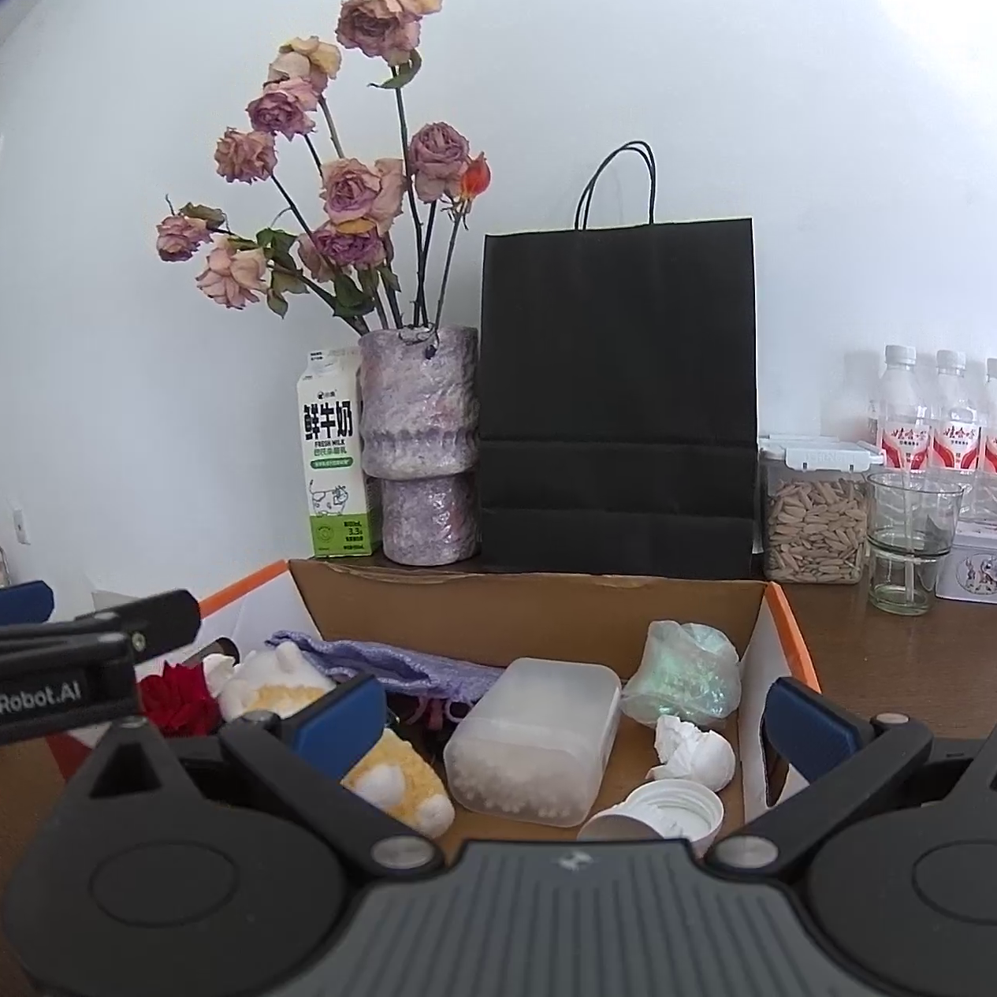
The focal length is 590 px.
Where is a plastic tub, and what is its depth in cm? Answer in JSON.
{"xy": [530, 753], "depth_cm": 23.7}
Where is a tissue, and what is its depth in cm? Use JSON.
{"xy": [692, 753], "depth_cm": 25.7}
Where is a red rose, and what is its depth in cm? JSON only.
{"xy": [175, 696], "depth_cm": 20.9}
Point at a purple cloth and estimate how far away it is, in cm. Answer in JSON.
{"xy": [420, 675], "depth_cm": 25.2}
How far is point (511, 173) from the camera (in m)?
0.567
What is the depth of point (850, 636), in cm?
41.1
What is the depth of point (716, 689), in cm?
28.0
